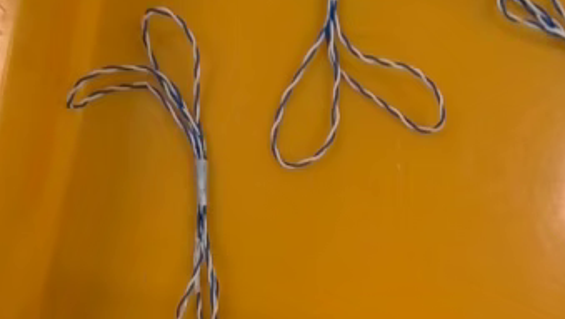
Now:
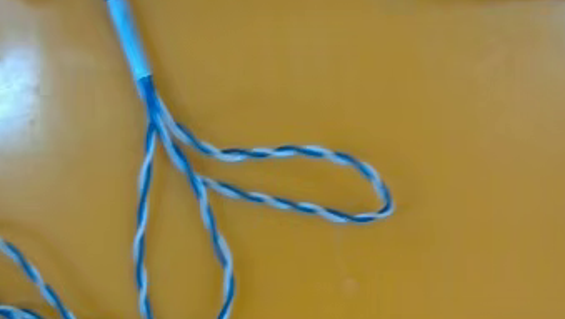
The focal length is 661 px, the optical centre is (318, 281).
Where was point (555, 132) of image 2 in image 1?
[544, 123]
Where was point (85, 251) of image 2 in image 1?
[256, 84]
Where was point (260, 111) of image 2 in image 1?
[388, 46]
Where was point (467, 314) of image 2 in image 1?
[461, 210]
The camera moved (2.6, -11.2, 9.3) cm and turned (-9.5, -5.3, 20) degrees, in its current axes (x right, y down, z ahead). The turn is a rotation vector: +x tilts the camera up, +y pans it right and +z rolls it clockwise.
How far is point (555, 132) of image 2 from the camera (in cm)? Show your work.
Match in image 1: (544, 123)
Lens distortion: small
With the camera's turn undone = (544, 123) rotated by (9.5, 5.3, -20) degrees = (535, -93)
Shift in y = -93 − 132 = -225 px
Pixels from centre = -93 − 281 = -374 px
Depth = (focal length × move down − pixels from centre × move ahead) / shift = (661 × (-11.2) − (-374) × 9.3) / (-225) = (-7403.2 − (-3478.2)) / (-225) = -3925 / (-225) = 17.4 cm
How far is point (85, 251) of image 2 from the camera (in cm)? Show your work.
Match in image 1: (256, 84)
Lens distortion: small
With the camera's turn undone = (256, 84) rotated by (9.5, 5.3, -20) degrees = (228, -13)
Shift in y = -13 − 251 = -264 px
Pixels from centre = -13 − 281 = -294 px
Depth = (focal length × move down − pixels from centre × move ahead) / shift = (661 × (-11.2) − (-294) × 9.3) / (-264) = (-7403.2 − (-2734.2)) / (-264) = -4669 / (-264) = 17.7 cm
